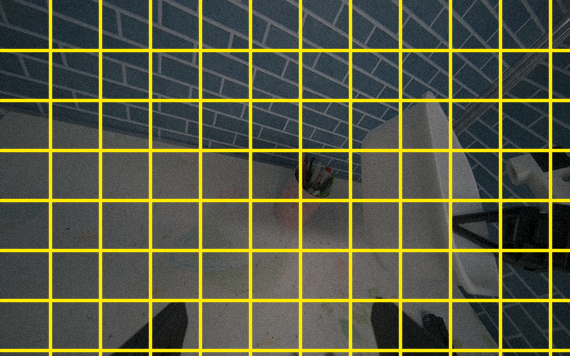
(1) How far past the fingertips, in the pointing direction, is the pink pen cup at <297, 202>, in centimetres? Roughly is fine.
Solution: 31
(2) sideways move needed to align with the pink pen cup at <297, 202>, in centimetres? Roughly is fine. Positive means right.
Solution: 4
